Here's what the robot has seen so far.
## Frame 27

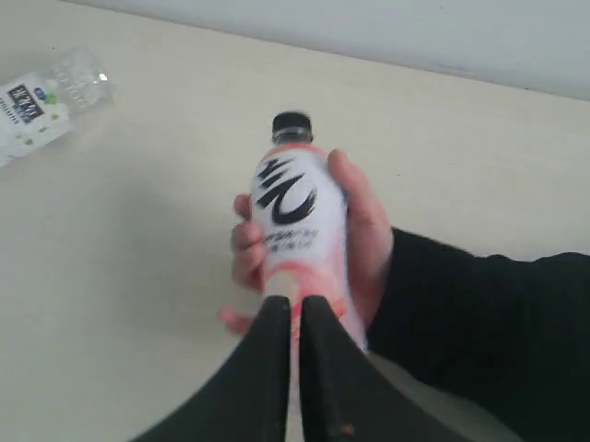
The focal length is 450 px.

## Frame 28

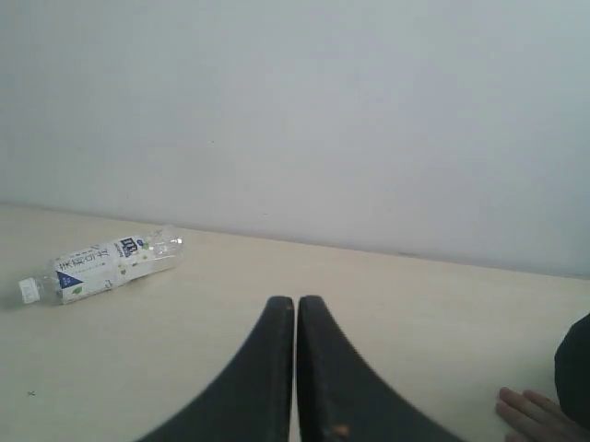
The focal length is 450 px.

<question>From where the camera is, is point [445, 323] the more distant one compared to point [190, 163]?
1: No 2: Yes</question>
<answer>1</answer>
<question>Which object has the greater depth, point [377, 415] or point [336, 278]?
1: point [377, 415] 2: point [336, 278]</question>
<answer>2</answer>
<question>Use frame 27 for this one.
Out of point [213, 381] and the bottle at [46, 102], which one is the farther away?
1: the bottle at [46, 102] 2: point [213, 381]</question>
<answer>1</answer>
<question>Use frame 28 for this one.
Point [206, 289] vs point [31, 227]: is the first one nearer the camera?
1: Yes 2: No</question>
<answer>1</answer>
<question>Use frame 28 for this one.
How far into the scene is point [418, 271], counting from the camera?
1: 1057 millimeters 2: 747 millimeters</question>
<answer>2</answer>
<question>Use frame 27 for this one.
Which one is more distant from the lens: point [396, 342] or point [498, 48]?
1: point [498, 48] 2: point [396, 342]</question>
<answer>1</answer>
